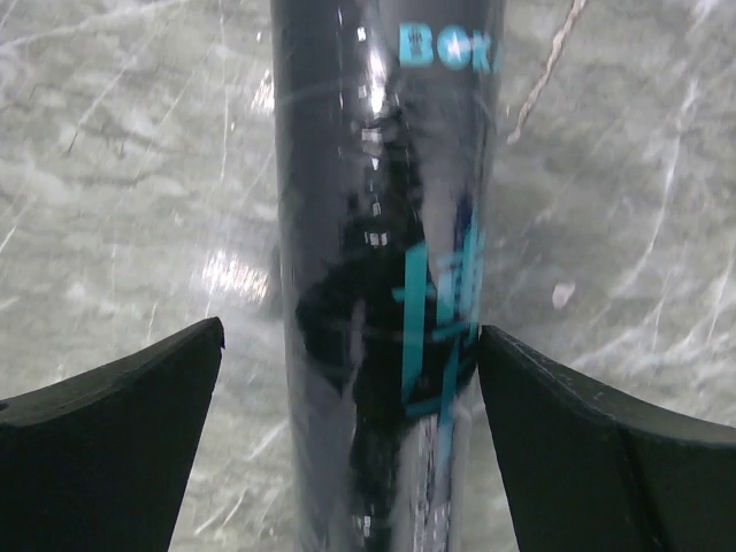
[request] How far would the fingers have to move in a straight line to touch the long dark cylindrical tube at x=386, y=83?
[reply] 7.8 centimetres
